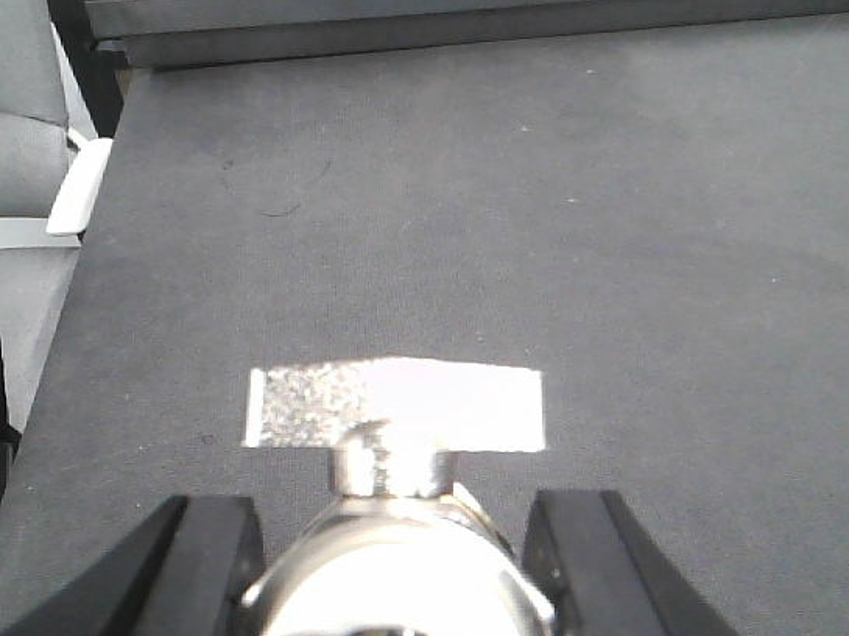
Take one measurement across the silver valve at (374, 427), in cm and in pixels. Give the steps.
Actual span ≈ 20.4 cm
Edges: (246, 427), (542, 427)
Span in pixels = 542 - 246 = 296 px
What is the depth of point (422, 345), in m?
0.579
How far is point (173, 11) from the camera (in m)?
0.870
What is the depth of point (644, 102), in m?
0.783
